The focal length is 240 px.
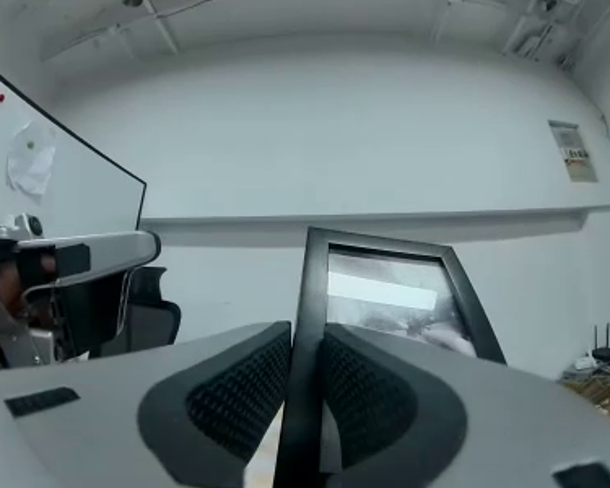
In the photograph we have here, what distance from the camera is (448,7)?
1.098 meters

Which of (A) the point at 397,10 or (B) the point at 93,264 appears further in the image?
(A) the point at 397,10

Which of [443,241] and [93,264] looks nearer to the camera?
[93,264]

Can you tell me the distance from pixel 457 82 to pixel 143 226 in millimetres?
2522

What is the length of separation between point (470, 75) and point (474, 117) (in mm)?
453

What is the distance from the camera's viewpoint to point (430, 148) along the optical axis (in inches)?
52.12

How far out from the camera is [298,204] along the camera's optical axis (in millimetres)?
1342

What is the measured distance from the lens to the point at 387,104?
1.402 metres

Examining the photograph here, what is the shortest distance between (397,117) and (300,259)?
42.92 inches

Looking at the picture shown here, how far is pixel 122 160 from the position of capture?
152.8 centimetres

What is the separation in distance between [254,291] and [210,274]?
0.989 ft

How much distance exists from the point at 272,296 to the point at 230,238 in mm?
444

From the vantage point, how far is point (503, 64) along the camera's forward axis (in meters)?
1.393

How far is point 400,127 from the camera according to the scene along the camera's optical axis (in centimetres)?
136.5

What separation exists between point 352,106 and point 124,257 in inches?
63.57

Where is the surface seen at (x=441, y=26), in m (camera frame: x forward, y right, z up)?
(1.280, 1.054, 1.631)

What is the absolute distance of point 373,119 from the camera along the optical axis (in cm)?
139.1

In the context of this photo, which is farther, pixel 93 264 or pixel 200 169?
pixel 200 169

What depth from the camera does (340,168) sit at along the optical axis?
135.5 cm

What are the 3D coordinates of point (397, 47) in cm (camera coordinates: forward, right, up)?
(149.1, 73.5, 153.0)

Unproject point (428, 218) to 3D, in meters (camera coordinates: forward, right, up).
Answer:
(1.396, 0.757, 0.141)
